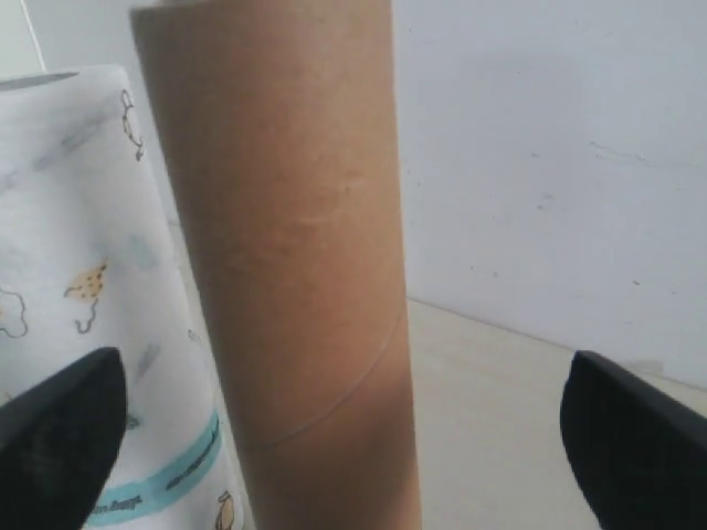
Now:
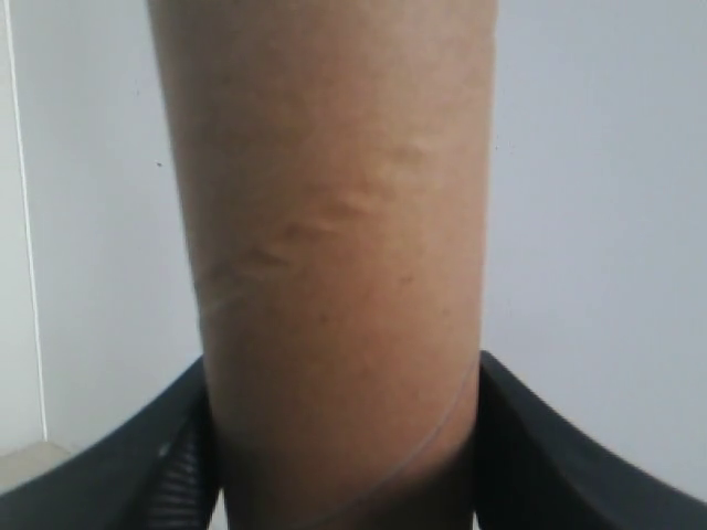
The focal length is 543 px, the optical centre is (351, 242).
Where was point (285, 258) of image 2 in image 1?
moved
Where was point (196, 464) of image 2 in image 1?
on the gripper
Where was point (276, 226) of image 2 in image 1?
moved
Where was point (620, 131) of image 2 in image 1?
out of view
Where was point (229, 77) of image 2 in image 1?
moved
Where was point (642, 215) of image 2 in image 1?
out of view
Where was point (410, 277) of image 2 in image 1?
moved
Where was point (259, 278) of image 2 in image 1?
moved
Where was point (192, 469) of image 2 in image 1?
on the gripper
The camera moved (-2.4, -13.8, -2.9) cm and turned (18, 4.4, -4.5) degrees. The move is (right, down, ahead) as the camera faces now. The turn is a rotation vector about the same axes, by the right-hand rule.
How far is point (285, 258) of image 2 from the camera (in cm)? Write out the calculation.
Same point in image 1: it moved, so can't triangulate
Depth by eye ~ 7.7 cm
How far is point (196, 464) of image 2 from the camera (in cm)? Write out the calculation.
Same point in image 1: it moves with the camera, so can't triangulate
Depth by eye ~ 8.9 cm
